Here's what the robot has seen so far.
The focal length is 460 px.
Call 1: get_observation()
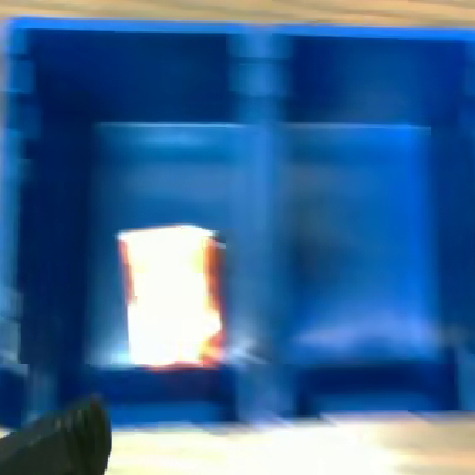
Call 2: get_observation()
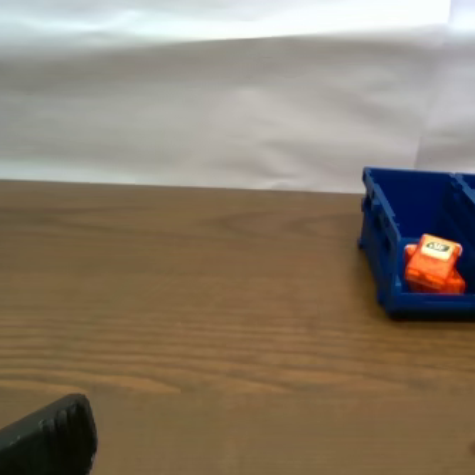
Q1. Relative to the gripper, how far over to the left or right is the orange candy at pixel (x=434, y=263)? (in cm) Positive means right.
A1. +9.1

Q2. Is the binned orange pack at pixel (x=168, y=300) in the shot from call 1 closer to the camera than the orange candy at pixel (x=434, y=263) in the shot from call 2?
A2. Yes.

